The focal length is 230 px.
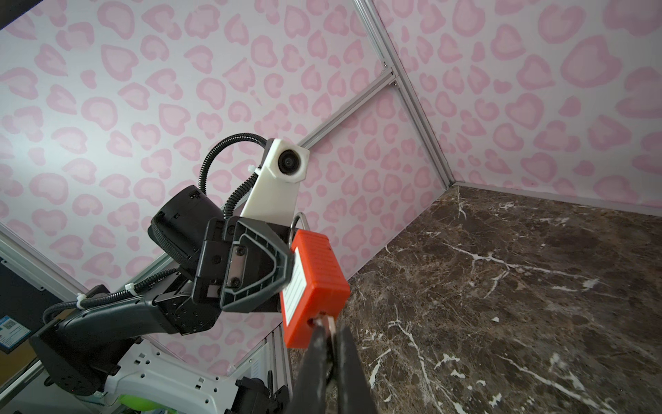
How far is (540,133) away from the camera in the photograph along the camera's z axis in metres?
0.483

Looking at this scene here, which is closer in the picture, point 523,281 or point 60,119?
point 523,281

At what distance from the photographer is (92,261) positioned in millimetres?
590

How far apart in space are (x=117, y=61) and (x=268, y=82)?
0.340m

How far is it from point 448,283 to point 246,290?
0.484 meters

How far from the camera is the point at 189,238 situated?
0.240 m

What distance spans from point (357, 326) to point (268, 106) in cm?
59.4

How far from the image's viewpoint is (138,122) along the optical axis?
0.571 meters

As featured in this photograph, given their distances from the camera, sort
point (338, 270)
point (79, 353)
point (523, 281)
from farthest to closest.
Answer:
point (523, 281)
point (79, 353)
point (338, 270)

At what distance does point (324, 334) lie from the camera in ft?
0.281

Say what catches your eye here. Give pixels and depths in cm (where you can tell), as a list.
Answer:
- padlock (311, 283): 10.4 cm
- silver key (328, 323)

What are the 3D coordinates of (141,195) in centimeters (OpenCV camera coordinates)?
(-48.6, -3.0, 59.9)

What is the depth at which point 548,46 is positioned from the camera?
39.1cm

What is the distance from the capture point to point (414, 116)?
2.412 ft

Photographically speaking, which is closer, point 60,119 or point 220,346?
point 60,119

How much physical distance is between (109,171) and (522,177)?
1.025m

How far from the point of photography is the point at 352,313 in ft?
2.011

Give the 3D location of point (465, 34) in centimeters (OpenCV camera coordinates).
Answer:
(28.8, -34.4, 49.0)
